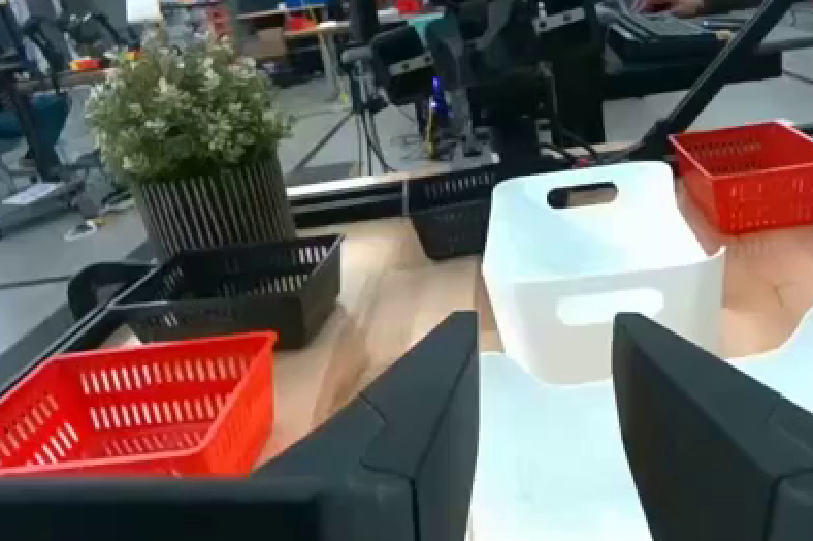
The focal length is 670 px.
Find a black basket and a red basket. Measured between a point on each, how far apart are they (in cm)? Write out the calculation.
Black basket: pixel (258, 271), depth ≈ 63.1 cm
Red basket: pixel (157, 409), depth ≈ 46.8 cm
Offset across the image ≈ 8.7 cm
Depth offset = 63.1 - 46.8 = 16.3 cm
Total distance = √(offset across the image² + depth offset²) = √(8.7² + 16.3²) = 18.5 cm
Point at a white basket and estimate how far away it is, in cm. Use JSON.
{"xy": [566, 244], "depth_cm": 50.2}
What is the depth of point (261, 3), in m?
4.34
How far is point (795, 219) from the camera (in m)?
0.67
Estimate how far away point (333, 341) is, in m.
0.56
